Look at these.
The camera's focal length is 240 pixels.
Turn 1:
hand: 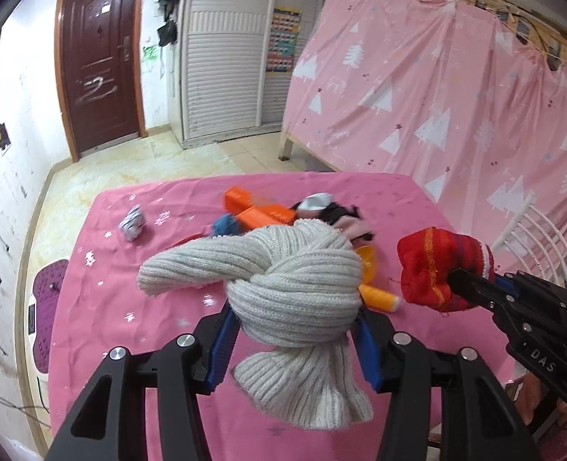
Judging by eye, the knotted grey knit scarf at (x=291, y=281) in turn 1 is 9.4 cm from the camera.
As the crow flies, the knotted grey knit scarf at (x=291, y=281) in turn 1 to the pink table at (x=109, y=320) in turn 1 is 20.3 cm.
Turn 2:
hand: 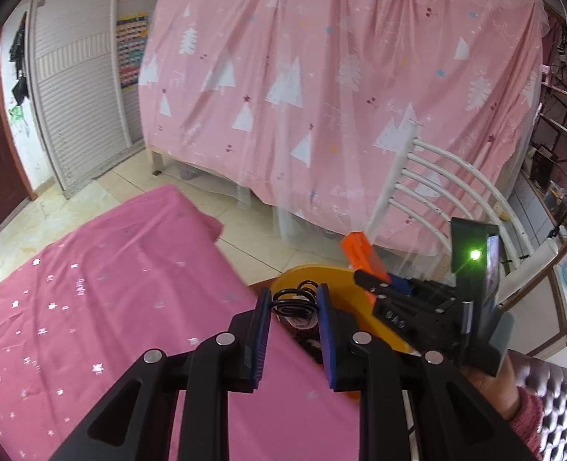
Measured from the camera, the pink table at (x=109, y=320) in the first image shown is 17.5 cm away.
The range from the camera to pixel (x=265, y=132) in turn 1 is 230.2 cm.
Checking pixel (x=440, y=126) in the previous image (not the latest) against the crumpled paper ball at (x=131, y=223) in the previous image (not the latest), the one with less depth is the crumpled paper ball at (x=131, y=223) in the previous image (not the latest).
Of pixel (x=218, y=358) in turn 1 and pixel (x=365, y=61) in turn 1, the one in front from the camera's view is pixel (x=218, y=358) in turn 1.
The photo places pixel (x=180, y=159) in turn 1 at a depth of 181.4 cm.
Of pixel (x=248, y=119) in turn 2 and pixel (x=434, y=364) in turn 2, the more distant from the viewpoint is pixel (x=248, y=119) in turn 2.
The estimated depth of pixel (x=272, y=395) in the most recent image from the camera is 14.9 cm.
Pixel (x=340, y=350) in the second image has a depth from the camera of 7.3 cm.
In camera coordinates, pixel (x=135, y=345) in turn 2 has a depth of 16.1 cm.
